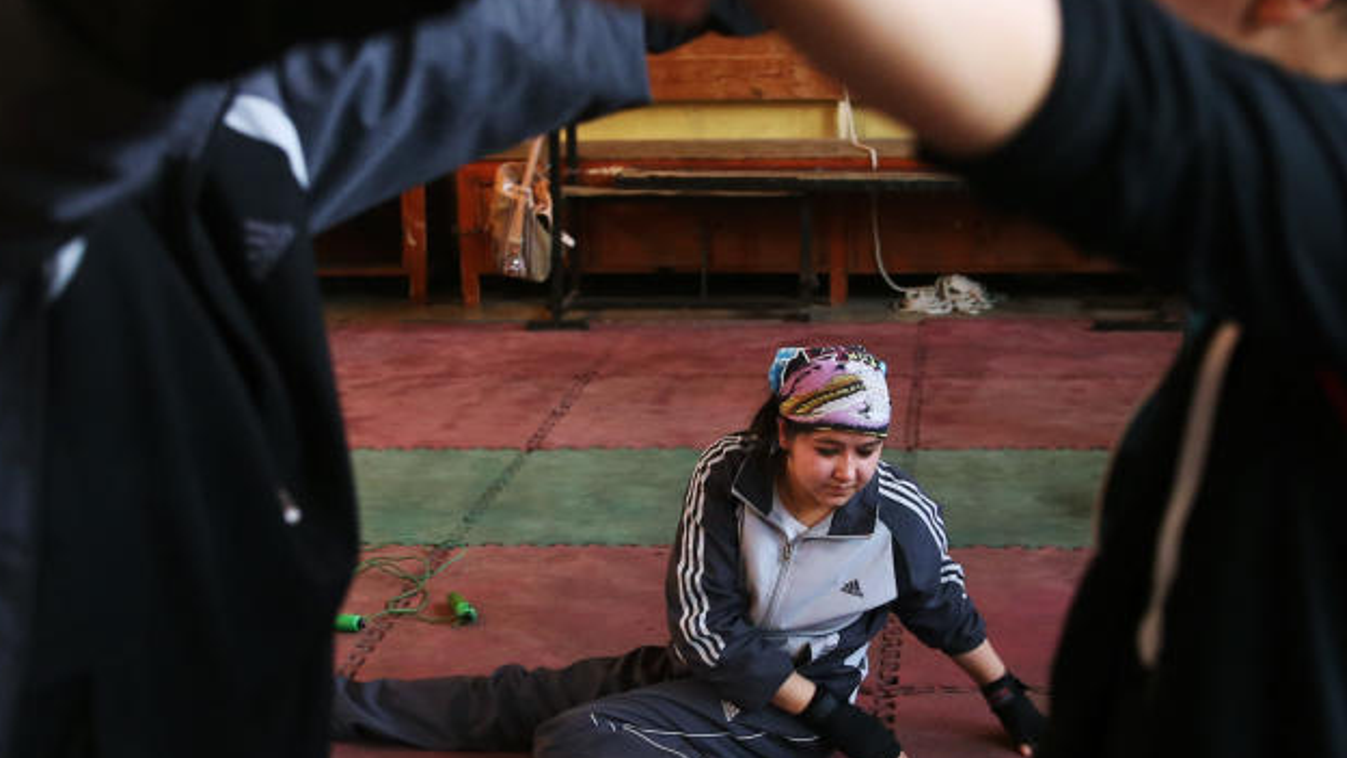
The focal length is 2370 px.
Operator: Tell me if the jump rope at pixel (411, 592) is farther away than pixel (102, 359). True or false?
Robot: True.
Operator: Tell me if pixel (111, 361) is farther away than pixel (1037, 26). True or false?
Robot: True.
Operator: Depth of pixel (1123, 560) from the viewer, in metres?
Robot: 1.94 meters.
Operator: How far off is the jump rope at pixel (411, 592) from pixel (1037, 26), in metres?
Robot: 2.84 meters.
